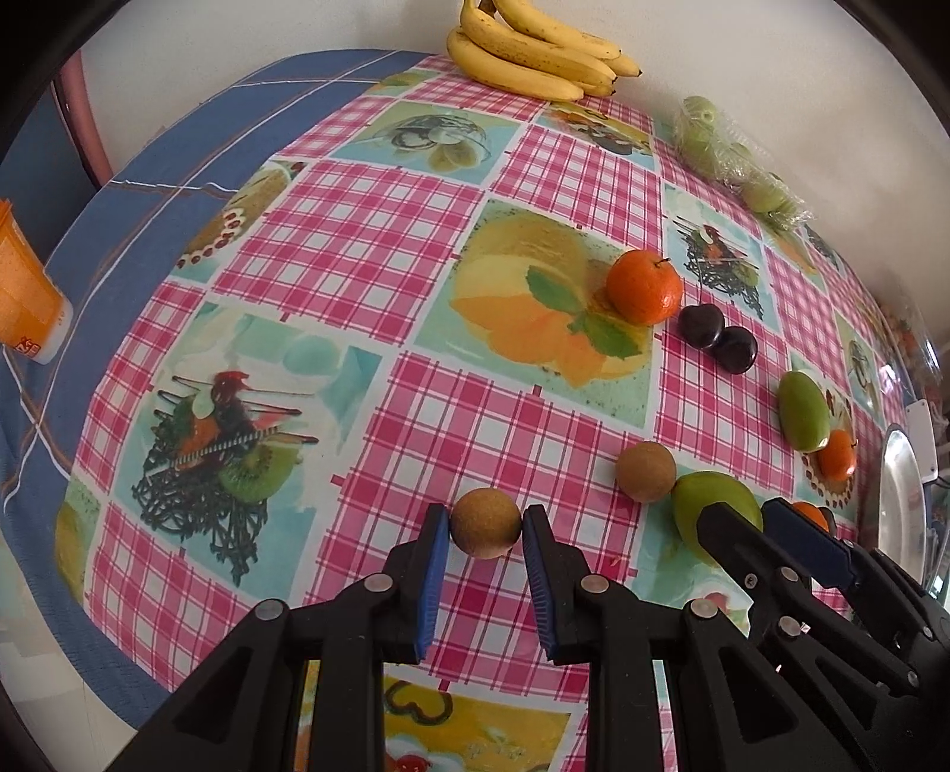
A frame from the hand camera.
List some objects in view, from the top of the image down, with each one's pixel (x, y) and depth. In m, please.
green fruit in plastic bag: [698, 144], 0.231 m
orange tangerine: [643, 286], 0.154 m
dark purple grape: [701, 326], 0.167 m
dark purple grape: [735, 350], 0.166 m

